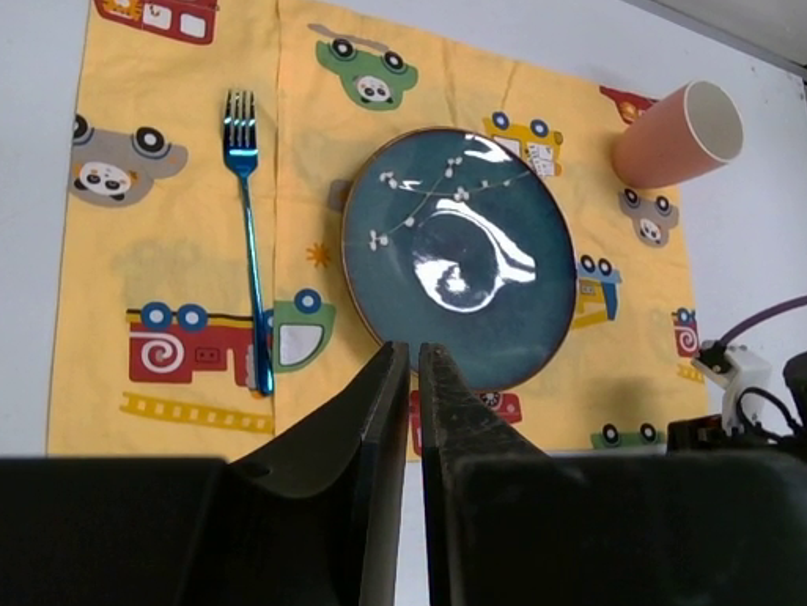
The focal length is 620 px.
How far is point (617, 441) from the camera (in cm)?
54.5
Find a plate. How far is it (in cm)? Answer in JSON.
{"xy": [456, 249], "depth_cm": 49.9}
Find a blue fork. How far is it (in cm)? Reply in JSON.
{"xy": [239, 110], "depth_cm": 44.1}
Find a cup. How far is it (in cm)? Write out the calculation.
Location: (688, 136)
Edges: (657, 103), (694, 177)
Apparent size = sqrt((694 - 657)**2 + (177 - 103)**2) = 83 px
True size ~ 7.8 cm
Depth = focal length * true size / apparent size = 620 * 7.8 / 83 = 58.3 cm
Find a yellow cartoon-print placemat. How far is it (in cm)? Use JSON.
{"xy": [153, 356], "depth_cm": 38.1}
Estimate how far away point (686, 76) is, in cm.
72.4
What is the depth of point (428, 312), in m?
0.472
